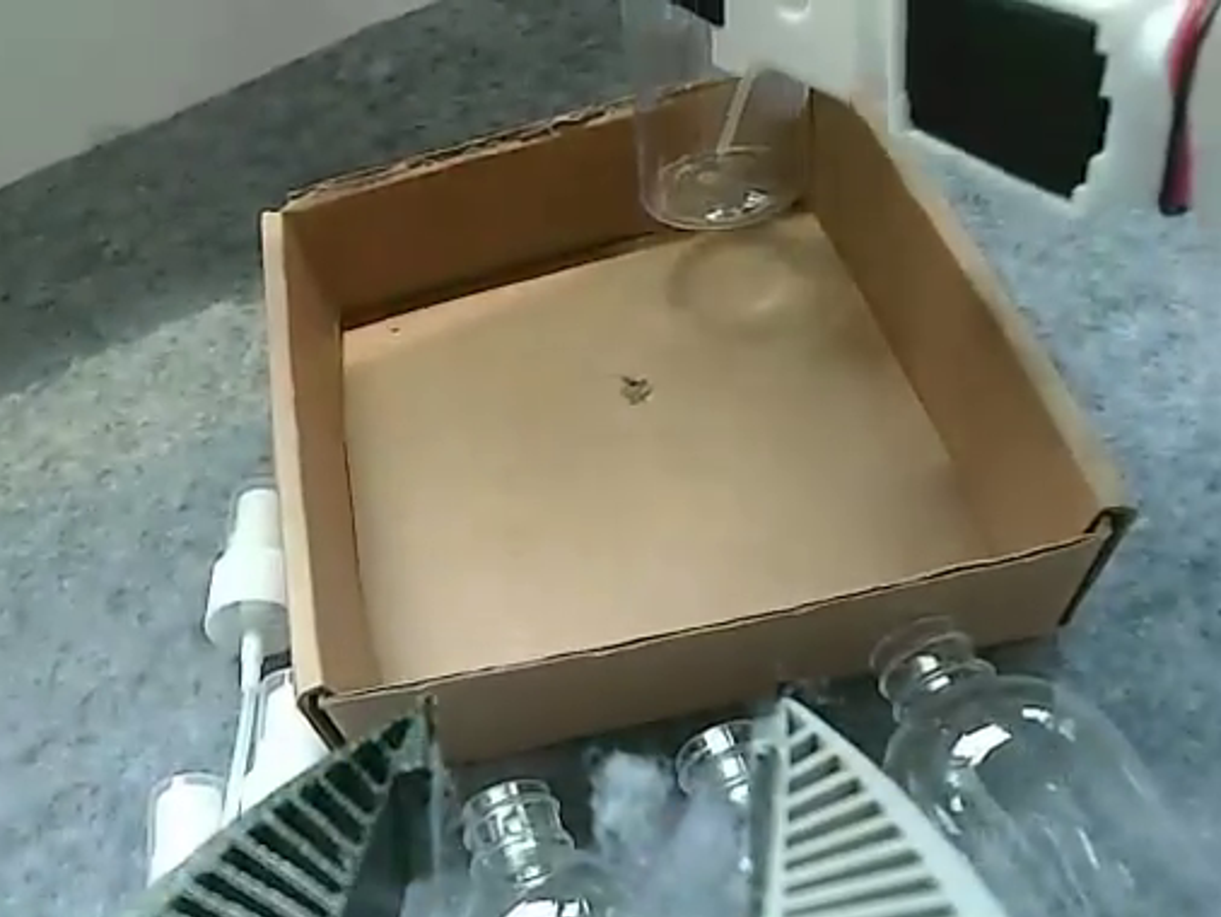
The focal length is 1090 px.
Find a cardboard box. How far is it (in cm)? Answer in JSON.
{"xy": [616, 471], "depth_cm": 26.6}
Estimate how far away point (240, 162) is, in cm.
37.5
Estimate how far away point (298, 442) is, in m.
0.24
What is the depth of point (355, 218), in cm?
29.3
